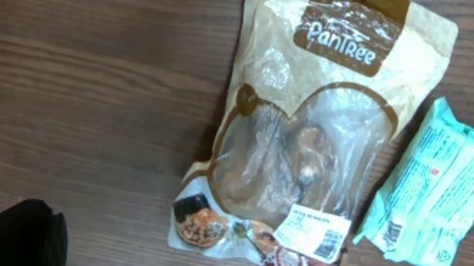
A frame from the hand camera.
Input: Splitting the photo down the middle, which half would be safe to throw away if the teal packet at [450, 172] is needed, right or left?
[a] left
[b] right
Output: [a]
Input: In the camera's view, shifting the gripper which way, left or right, would widen the sideways gap to the teal packet at [450, 172]?
[a] left
[b] right
Output: [a]
